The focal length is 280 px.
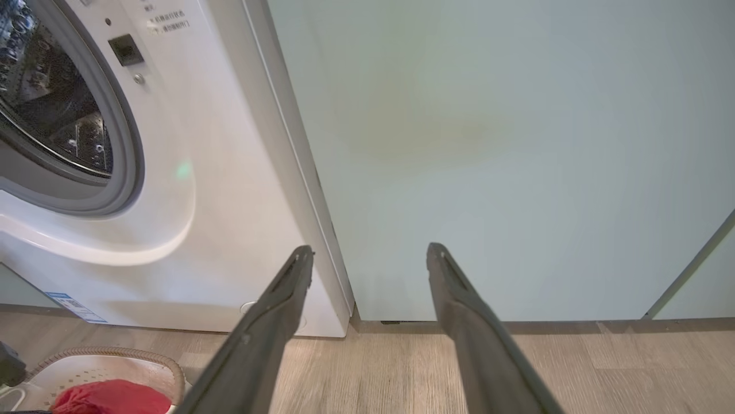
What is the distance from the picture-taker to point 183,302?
457mm

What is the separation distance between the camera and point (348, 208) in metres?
0.292

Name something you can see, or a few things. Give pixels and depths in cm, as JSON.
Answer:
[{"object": "pale teal cabinet", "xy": [516, 143], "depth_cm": 23.1}, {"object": "basket", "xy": [104, 359], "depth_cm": 39.5}, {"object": "white washing machine", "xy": [201, 173], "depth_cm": 27.2}]

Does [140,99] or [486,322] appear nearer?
[486,322]

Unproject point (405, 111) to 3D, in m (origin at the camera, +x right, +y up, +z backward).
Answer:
(0.031, 0.077, -0.221)

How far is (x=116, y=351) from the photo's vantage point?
386 millimetres

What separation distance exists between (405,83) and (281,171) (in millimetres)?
138

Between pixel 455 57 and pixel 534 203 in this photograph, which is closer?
pixel 455 57

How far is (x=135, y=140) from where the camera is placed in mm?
280

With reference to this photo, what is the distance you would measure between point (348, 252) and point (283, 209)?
0.311 ft

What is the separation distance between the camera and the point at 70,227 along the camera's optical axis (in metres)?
0.388

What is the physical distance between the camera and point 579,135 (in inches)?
8.77

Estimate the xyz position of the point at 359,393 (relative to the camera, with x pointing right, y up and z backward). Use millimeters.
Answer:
(-11, -290, -436)

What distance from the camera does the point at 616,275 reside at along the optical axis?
329 millimetres

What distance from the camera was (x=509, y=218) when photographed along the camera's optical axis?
11.18 inches

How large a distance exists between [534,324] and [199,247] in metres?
0.549

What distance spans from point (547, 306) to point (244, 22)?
1.531ft

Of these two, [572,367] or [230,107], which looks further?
[572,367]
